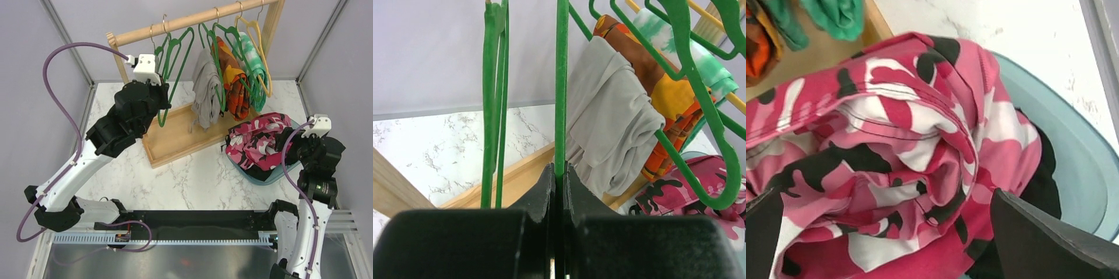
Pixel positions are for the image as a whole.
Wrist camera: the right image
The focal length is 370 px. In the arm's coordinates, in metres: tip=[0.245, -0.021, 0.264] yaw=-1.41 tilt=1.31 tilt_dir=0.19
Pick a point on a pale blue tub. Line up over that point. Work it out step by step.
Pale blue tub: pixel (1090, 186)
Going straight down, the gripper lands at: (905, 256)
Error right in the image ~ 0.161 m
Error up in the image ~ 0.063 m
Image right, in the arm's axes = (cos(yaw), sin(yaw)) = (cos(-1.41), sin(-1.41)) = (0.160, -0.987)
Image up, in the arm's axes = (-sin(yaw), cos(yaw)) = (0.987, 0.160)
Move = error right * image right + error up * image up = 0.161 * (0.160, -0.987) + 0.063 * (0.987, 0.160) = (0.088, -0.149) m
Goal = tip + move = (0.245, -0.021) + (0.088, -0.149) = (0.333, -0.170) m
Length of the move = sqrt(0.088**2 + (-0.149)**2) = 0.173 m
Already lined up (within 0.02 m)? 0.173 >= 0.02, so no
